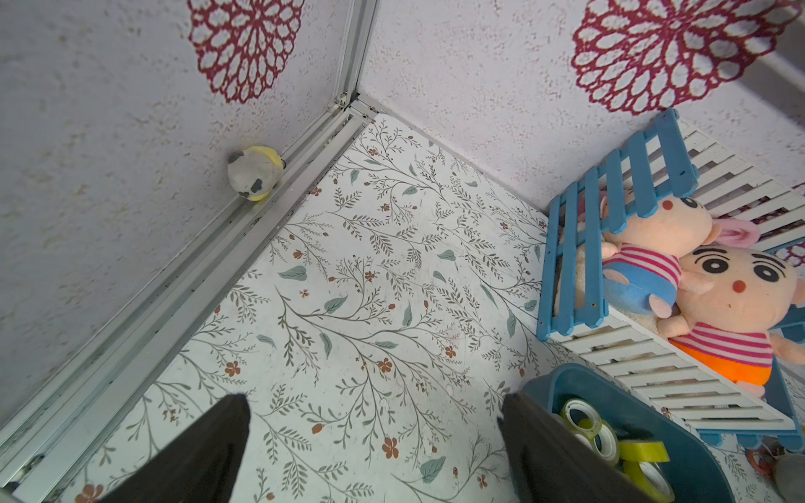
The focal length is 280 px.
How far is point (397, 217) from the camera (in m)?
0.427
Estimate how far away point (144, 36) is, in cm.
20.6
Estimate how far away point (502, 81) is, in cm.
45.1
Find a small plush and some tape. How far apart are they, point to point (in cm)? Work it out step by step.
Small plush: at (255, 166), depth ≈ 36.0 cm
Tape: at (647, 451), depth ≈ 34.0 cm
Gap across the image ≈ 58.3 cm
Depth gap = 36.0 − 34.0 = 2.0 cm
Distance = √(gap across the image² + depth gap²) = √(58.3² + 2.0²) = 58.3 cm
